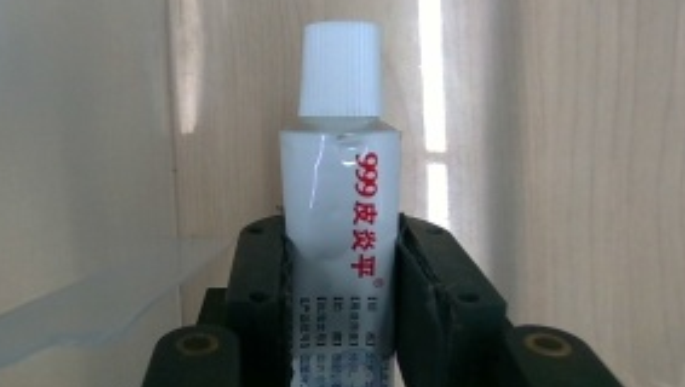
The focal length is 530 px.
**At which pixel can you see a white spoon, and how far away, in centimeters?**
Not in the image

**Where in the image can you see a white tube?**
column 340, row 216

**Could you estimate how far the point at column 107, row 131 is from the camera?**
Around 14 centimeters

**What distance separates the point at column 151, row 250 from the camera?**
Around 14 centimeters

